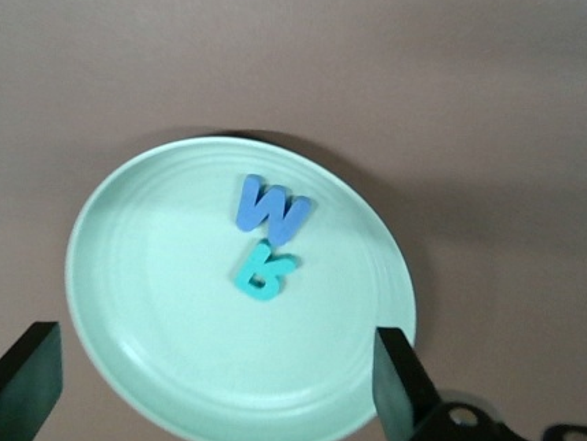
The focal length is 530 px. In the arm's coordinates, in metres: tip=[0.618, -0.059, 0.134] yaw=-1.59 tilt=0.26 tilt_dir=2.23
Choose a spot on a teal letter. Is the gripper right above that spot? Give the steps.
Teal letter: at (262, 273)
Where the gripper would land: (282, 207)
Gap right in the picture ≈ -0.012 m
Gap up in the picture ≈ -0.041 m
Picture right, in the arm's axes = (cos(yaw), sin(yaw)) = (cos(-1.59), sin(-1.59)) = (-0.019, -1.000)
Picture up, in the arm's axes = (-sin(yaw), cos(yaw)) = (1.000, -0.019)
Move = gap right · picture right + gap up · picture up = -0.012 · (-0.019, -1.000) + (-0.041) · (1.000, -0.019) = (-0.041, 0.013) m
Goal = tip + move = (0.618, -0.059) + (-0.041, 0.013) = (0.577, -0.046) m
Length of the move = √((-0.041)² + 0.013²) = 0.043 m
Lined up (within 0.02 m)? 0.043 ≥ 0.02, so no
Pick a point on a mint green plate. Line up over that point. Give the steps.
Mint green plate: at (152, 337)
Where the gripper would land: (282, 207)
Gap right in the picture ≈ -0.084 m
Gap up in the picture ≈ -0.095 m
Picture right, in the arm's axes = (cos(yaw), sin(yaw)) = (cos(-1.59), sin(-1.59)) = (-0.019, -1.000)
Picture up, in the arm's axes = (-sin(yaw), cos(yaw)) = (1.000, -0.019)
Move = gap right · picture right + gap up · picture up = -0.084 · (-0.019, -1.000) + (-0.095) · (1.000, -0.019) = (-0.093, 0.086) m
Goal = tip + move = (0.618, -0.059) + (-0.093, 0.086) = (0.525, 0.027) m
Length of the move = √((-0.093)² + 0.086²) = 0.127 m
Lined up to begin with (within 0.02 m)? 0.127 ≥ 0.02, so no
